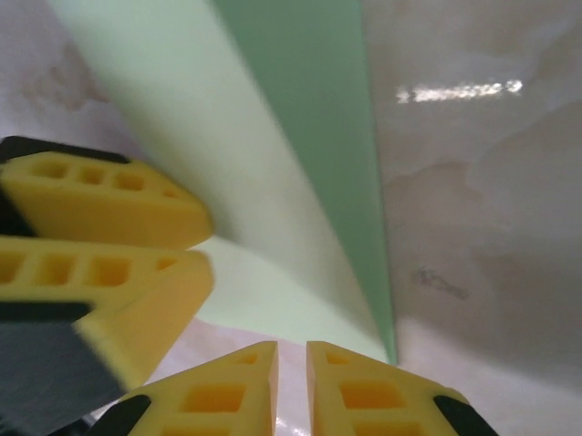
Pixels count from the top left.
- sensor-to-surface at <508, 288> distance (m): 0.081
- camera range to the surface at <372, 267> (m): 0.100
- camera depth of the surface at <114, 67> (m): 0.135
